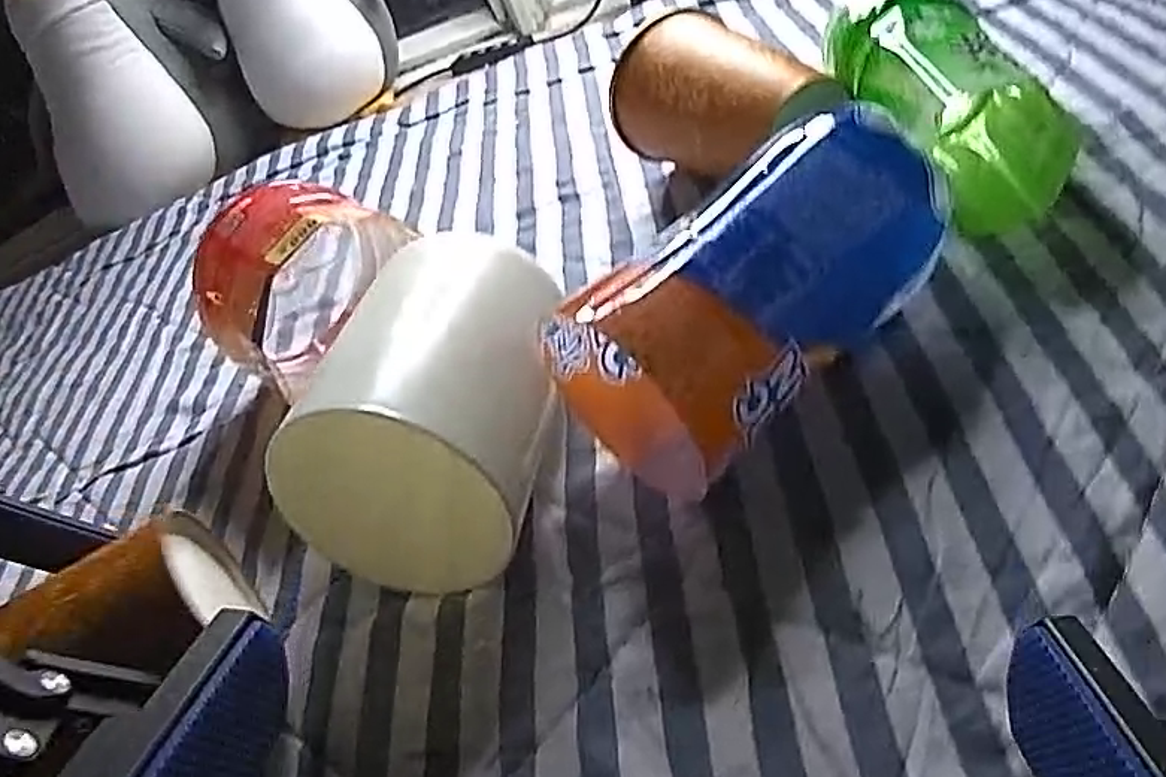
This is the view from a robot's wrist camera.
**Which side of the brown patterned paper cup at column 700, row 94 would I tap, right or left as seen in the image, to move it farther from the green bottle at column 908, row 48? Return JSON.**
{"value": "right"}

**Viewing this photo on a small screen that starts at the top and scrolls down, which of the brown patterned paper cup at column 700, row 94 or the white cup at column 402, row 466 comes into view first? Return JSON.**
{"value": "the brown patterned paper cup"}

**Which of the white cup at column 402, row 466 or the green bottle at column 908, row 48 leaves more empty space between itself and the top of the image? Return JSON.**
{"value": "the white cup"}

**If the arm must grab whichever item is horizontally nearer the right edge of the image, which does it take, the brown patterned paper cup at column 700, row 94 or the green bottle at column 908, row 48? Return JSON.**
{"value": "the green bottle"}

